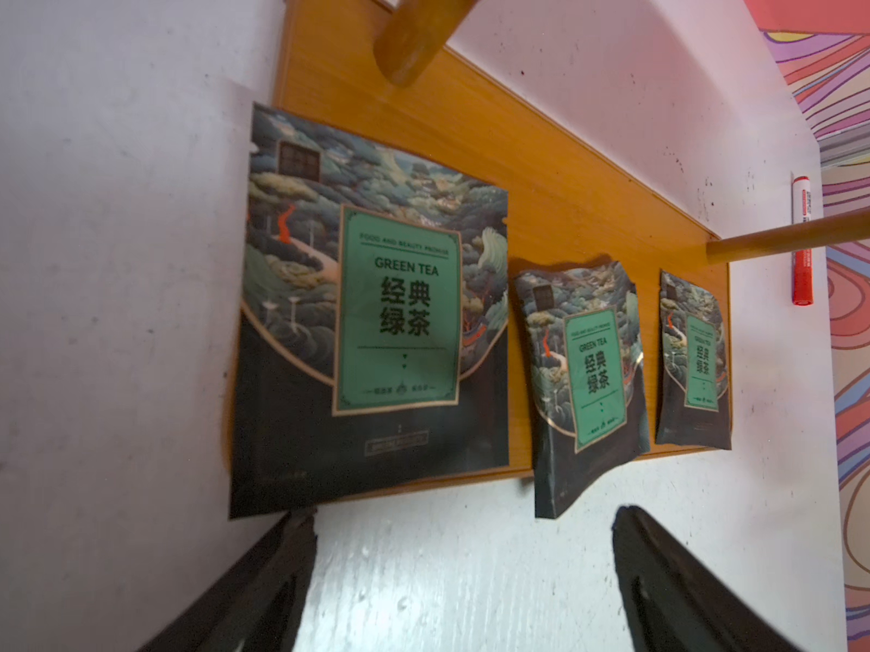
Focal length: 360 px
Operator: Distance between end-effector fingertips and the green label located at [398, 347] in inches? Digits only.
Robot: 1.9
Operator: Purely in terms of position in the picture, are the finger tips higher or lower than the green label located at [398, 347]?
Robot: lower
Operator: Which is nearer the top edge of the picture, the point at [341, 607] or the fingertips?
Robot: the fingertips
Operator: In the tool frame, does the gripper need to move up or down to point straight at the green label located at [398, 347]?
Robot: up
